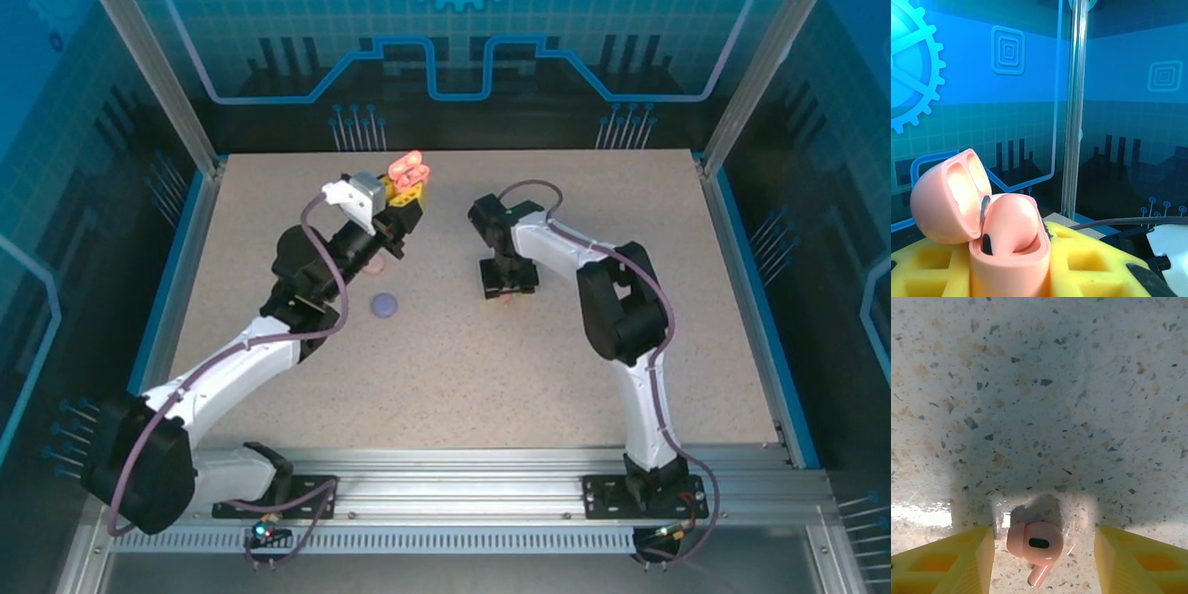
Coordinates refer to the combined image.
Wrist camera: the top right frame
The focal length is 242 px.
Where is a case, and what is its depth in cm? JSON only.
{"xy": [1007, 260], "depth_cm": 5.6}
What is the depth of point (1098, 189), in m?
0.82
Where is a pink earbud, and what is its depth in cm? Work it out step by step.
Position in the image: (1016, 216)
Endpoints: (983, 225), (1038, 225)
Size in the image = 1038 - 983 = 55 px
Actual size ≈ 1.5 cm
Depth = focal length × actual size / size in the image = 242 × 1.5 / 55 = 6.6 cm
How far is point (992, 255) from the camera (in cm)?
5.9
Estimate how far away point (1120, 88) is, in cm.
71.2
